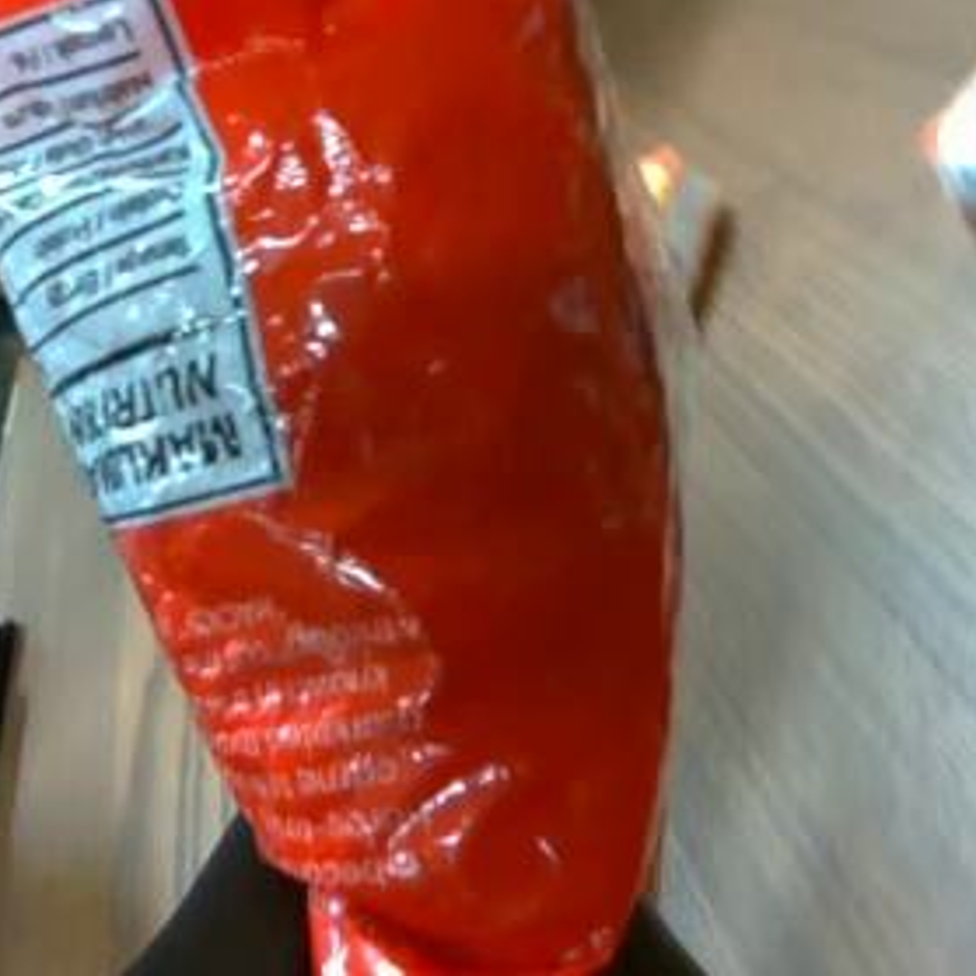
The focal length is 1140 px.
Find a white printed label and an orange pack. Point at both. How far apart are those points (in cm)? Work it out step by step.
White printed label: at (89, 152), depth ≈ 6.2 cm
Orange pack: at (281, 113), depth ≈ 6.0 cm
Gap in the image plane ≈ 1.1 cm
Depth gap = 6.2 − 6.0 = 0.2 cm
Straight-line distance = √(gap in the image plane² + depth gap²) = √(1.1² + 0.2²) = 1.1 cm
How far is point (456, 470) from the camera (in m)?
0.060
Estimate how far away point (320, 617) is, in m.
0.060
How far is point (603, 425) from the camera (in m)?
0.063
